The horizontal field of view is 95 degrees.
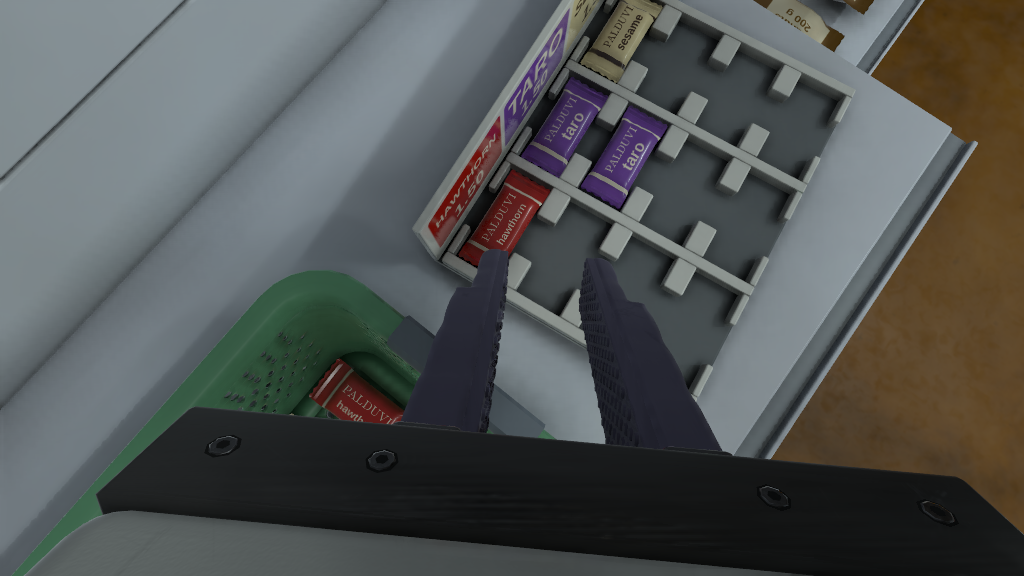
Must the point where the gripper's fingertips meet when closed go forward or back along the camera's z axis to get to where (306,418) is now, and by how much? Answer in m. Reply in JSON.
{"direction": "back", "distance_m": 0.130}

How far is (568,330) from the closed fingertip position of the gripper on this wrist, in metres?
0.079

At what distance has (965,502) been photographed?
0.236 ft

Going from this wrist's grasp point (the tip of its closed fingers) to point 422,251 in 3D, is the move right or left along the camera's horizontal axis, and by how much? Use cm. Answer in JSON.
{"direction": "left", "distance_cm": 7.2}

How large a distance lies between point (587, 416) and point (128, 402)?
28.0 centimetres

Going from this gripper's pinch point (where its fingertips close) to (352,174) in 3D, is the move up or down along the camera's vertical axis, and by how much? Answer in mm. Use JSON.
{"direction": "up", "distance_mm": 72}

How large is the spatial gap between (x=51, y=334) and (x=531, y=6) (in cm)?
37.4

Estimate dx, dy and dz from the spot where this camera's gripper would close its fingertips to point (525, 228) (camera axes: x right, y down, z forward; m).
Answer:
(-0.006, -0.033, 0.084)

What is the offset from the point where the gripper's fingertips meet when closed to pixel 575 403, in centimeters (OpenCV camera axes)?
(2.4, 7.4, 7.9)

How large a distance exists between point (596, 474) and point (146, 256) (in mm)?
344

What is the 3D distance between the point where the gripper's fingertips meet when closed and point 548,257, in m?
0.089

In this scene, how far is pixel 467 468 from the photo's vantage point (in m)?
0.070

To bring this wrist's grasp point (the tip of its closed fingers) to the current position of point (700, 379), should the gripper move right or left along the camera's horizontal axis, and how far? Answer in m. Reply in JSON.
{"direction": "right", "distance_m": 0.095}

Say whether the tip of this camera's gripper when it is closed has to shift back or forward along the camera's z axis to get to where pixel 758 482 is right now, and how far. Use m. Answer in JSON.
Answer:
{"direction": "back", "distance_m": 0.135}

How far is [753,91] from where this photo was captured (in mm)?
315

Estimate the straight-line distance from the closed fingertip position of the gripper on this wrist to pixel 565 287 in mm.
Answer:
86

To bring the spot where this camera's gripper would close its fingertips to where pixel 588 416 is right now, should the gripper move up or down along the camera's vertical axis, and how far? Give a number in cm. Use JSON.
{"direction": "down", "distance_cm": 8.2}

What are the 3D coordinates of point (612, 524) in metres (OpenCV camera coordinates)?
(0.014, 0.032, 0.063)

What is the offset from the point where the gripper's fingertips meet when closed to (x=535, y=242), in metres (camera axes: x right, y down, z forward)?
(0.001, -0.025, 0.089)

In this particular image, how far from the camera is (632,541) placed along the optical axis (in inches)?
2.40
